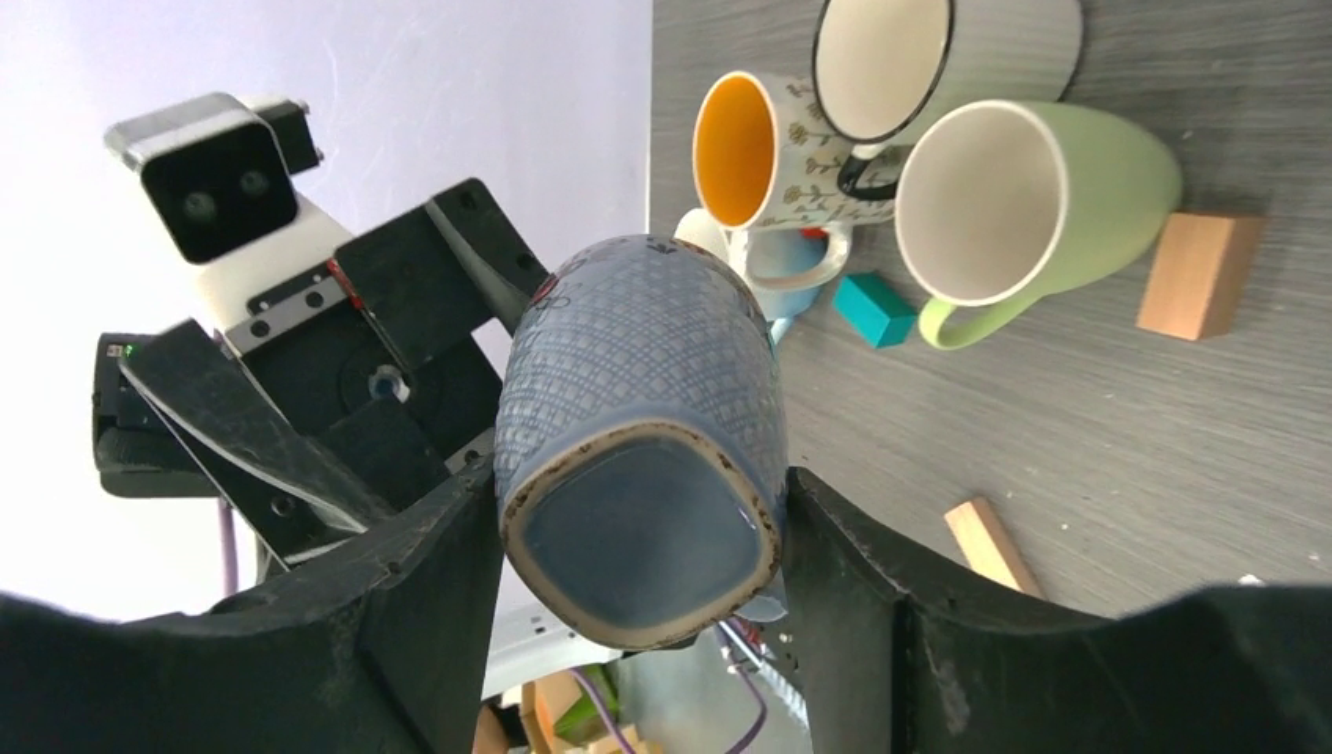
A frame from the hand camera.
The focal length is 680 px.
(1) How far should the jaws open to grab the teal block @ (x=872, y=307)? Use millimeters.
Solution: 33 mm
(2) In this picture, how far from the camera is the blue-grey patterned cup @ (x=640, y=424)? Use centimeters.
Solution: 10.8 cm
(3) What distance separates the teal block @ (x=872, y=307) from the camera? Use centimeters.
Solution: 43.5 cm
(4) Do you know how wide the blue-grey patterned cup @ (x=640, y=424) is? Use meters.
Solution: 0.054 m
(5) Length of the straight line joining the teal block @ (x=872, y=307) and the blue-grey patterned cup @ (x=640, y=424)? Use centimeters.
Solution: 36.0 cm
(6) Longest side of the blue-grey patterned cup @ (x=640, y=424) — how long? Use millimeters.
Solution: 84 mm
